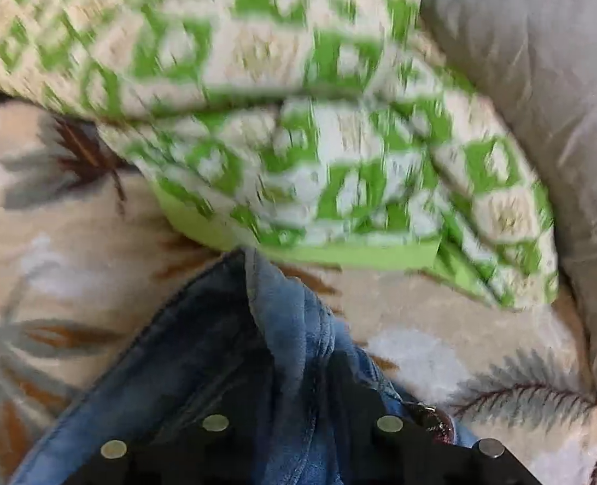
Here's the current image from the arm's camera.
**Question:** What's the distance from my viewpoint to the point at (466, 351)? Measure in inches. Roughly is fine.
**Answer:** 7

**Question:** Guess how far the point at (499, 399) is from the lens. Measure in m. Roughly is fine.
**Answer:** 0.16

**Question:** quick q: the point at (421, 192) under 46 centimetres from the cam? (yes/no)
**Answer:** yes

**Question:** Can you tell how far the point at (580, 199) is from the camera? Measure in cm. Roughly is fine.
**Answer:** 17

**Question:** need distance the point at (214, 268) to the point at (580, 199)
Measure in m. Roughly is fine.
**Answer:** 0.24

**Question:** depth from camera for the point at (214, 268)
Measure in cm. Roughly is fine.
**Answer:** 13

